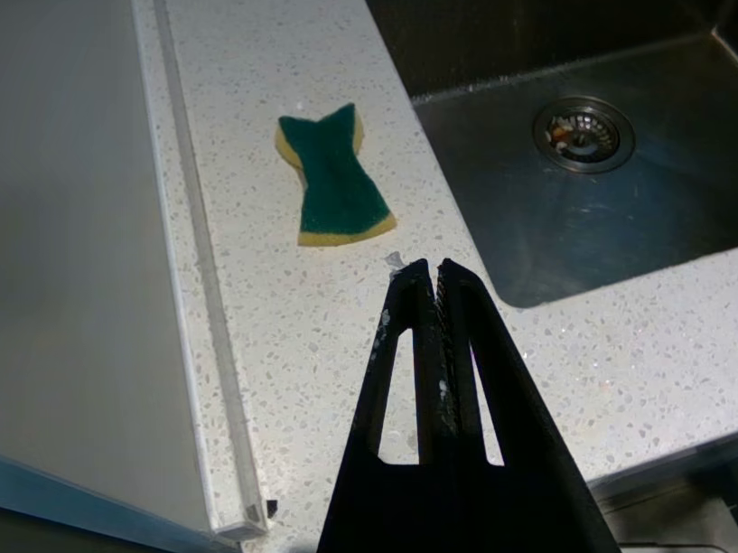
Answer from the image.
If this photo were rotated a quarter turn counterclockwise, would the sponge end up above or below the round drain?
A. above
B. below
B
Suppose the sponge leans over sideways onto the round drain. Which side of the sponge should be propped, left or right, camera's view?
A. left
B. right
B
